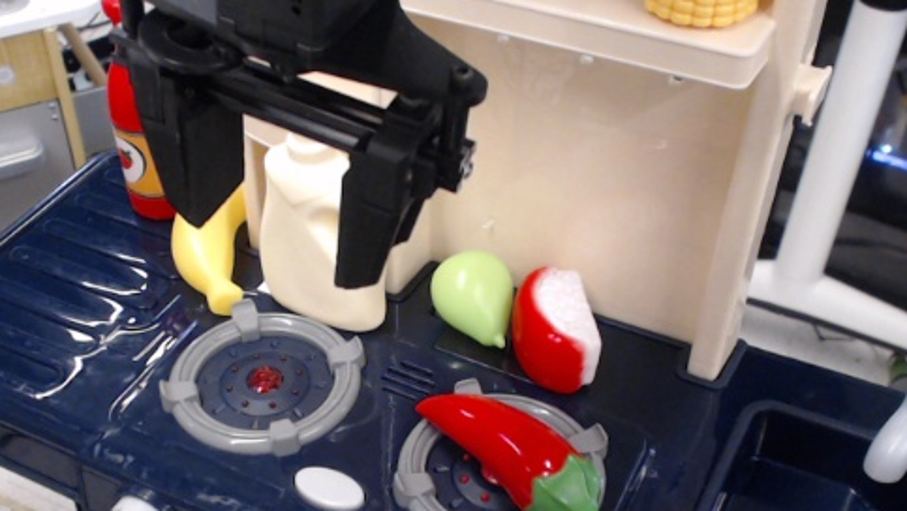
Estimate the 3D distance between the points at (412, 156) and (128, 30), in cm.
8.5
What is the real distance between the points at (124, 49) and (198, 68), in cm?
1.8
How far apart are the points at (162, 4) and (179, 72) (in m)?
0.02
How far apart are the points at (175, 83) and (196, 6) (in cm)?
2.1
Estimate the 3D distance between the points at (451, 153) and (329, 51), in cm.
3.8
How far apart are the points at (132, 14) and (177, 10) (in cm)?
2.4
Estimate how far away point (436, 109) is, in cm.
27.8
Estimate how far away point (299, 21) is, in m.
0.26
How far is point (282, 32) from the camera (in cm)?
26.3
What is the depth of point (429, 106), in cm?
26.5
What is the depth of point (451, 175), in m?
0.28
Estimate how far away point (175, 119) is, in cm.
29.6
